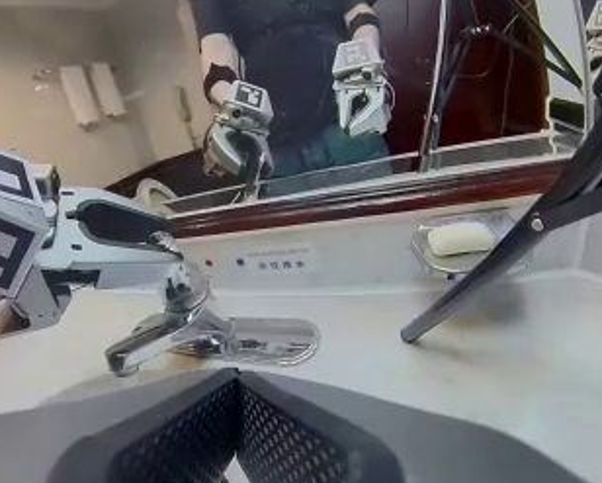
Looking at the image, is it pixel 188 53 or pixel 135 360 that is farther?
pixel 188 53

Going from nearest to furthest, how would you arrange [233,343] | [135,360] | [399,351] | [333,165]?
[135,360], [399,351], [233,343], [333,165]

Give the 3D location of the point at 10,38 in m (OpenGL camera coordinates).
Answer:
(-1.486, 1.080, -0.876)

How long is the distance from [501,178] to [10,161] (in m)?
0.424

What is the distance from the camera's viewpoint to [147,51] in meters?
1.548

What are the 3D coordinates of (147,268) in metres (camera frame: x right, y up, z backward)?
(-0.121, -0.023, -0.214)

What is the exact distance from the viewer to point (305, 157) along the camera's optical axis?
90.8cm

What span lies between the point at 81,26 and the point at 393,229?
7.224ft

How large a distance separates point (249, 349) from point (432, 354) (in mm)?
190

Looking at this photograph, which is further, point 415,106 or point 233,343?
point 415,106

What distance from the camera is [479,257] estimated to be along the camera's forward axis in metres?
0.245

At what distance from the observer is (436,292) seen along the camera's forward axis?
0.340m

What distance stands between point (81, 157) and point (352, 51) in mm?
1598

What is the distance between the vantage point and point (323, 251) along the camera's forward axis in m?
0.359

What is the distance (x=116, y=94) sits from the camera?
1.508 metres

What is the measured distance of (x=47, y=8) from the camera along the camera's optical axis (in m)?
1.035

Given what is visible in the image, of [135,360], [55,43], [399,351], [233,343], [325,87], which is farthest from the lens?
[55,43]

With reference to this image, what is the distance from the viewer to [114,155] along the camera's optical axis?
62.39 inches

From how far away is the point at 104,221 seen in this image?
9.41 inches

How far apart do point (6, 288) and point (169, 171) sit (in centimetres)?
199.8

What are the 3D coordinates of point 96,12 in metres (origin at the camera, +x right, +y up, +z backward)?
(-1.320, 1.562, -1.352)

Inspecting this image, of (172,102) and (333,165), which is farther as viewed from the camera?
(172,102)

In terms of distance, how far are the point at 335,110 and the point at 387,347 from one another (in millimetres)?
715
